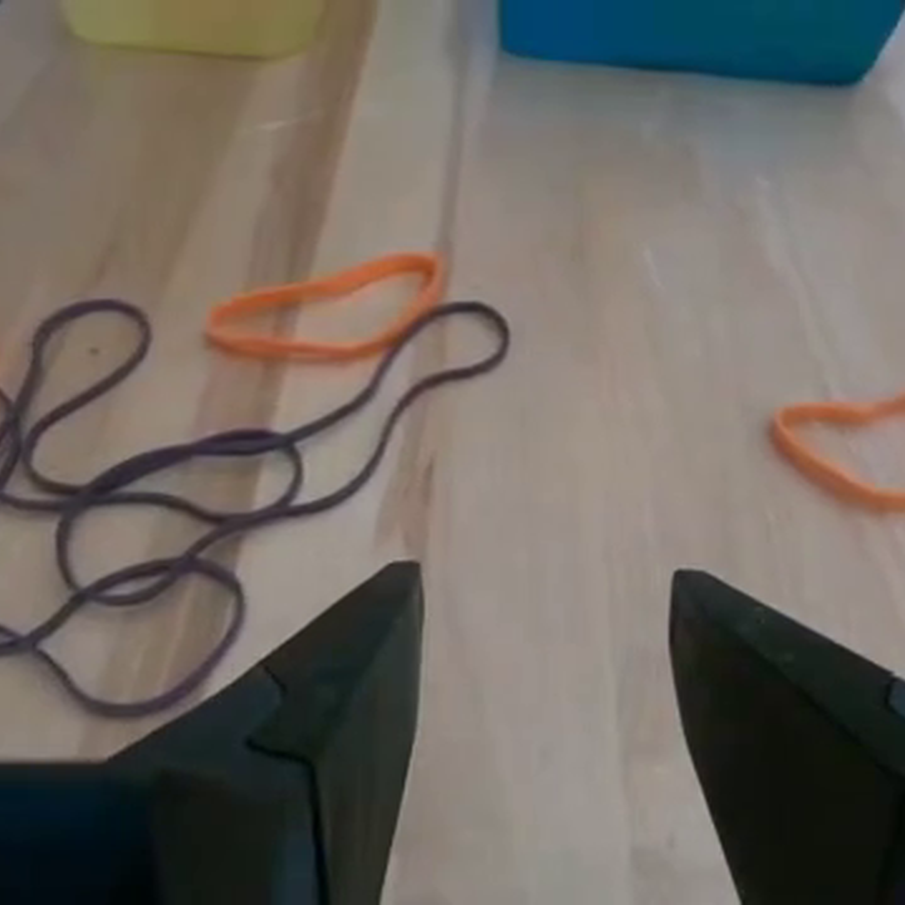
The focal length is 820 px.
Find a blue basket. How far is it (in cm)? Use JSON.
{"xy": [810, 41], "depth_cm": 34.3}
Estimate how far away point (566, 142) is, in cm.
32.5
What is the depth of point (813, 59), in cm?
35.0
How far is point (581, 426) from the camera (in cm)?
23.4
